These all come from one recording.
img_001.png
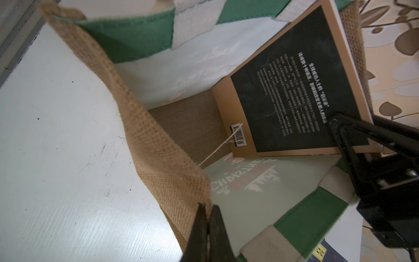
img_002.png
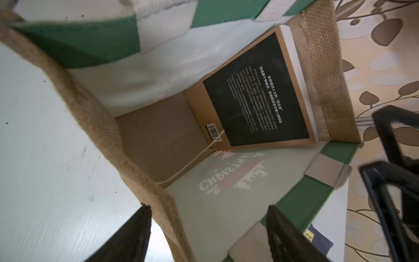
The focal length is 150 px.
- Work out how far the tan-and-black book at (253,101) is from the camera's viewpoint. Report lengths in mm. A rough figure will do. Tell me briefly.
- Estimated at 228mm.
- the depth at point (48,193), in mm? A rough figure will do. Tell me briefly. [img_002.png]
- Around 221mm.
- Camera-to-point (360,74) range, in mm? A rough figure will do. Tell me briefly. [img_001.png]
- Point (360,74) sits about 162mm away.
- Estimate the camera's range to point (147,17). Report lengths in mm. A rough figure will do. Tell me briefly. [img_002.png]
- Its depth is about 72mm.
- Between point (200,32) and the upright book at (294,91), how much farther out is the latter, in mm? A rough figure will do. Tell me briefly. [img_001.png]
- 89mm farther.
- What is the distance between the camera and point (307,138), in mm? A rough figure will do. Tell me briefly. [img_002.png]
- The depth is 206mm.
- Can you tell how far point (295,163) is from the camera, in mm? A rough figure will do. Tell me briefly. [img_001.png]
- 209mm or so.
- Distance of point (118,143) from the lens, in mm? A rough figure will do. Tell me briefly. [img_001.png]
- It's roughly 266mm from the lens.
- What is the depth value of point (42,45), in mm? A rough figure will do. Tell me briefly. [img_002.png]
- Maybe 61mm.
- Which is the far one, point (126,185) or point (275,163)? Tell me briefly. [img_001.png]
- My answer is point (126,185).
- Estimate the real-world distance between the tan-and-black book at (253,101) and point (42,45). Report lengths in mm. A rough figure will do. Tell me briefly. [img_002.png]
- approx 217mm
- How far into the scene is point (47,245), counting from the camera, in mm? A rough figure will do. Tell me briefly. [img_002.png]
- The camera is 218mm from point (47,245).
